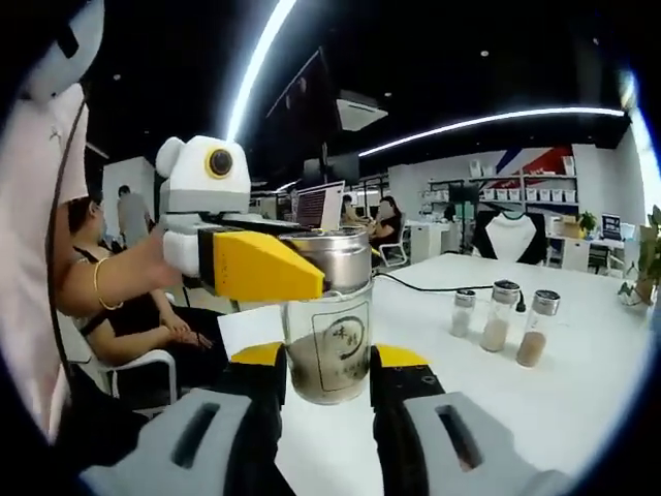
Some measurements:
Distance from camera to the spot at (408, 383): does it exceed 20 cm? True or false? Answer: False
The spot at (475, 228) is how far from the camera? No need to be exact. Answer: Approx. 105 cm
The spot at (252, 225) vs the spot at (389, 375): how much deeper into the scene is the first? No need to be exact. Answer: Approx. 8 cm
